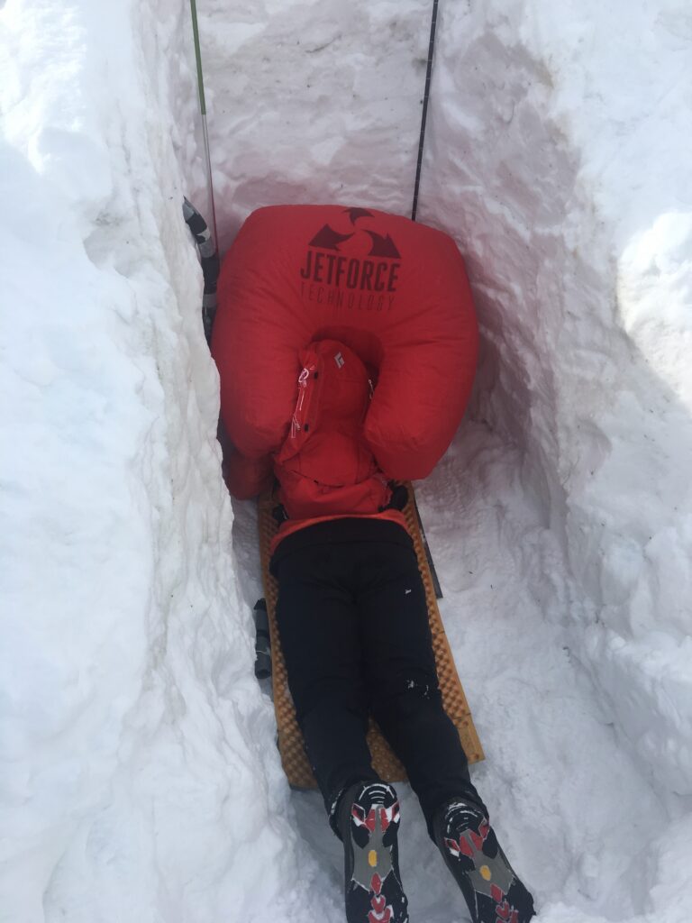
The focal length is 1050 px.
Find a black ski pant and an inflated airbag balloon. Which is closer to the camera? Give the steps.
Black ski pant: pixel (367, 666), depth ≈ 277.8 cm
Inflated airbag balloon: pixel (354, 310), depth ≈ 316.1 cm
Comparison: 277.8 < 316.1
Closer: black ski pant
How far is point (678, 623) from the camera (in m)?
2.538
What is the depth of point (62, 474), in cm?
215.6
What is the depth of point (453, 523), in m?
3.331
